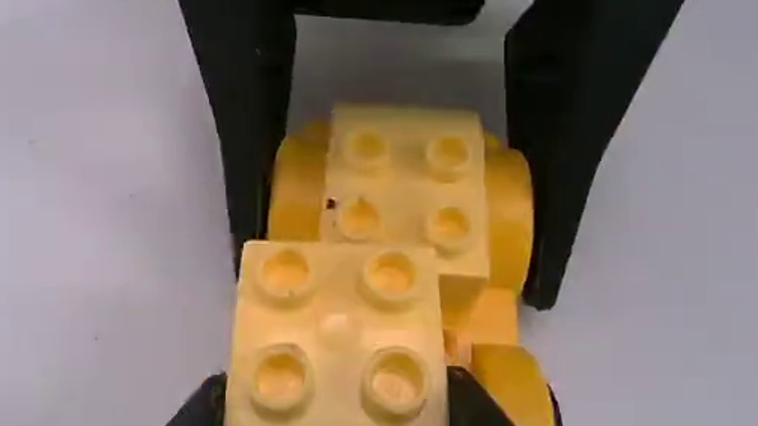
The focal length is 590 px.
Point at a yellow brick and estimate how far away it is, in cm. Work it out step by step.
Pixel: (403, 166)
Endpoints: (323, 201), (486, 210)
Size in pixels = sqrt((486 - 323)**2 + (210 - 201)**2) = 163 px
True size ~ 3.1 cm
Depth = focal length * true size / size in pixels = 590 * 3.1 / 163 = 11.2 cm
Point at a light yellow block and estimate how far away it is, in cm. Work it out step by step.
Pixel: (337, 410)
Endpoints: (227, 393), (445, 393)
Size in pixels = 445 - 227 = 218 px
True size ~ 3.1 cm
Depth = focal length * true size / size in pixels = 590 * 3.1 / 218 = 8.4 cm
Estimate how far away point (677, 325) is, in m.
0.141
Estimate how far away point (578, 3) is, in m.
0.114
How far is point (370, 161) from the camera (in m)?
0.116
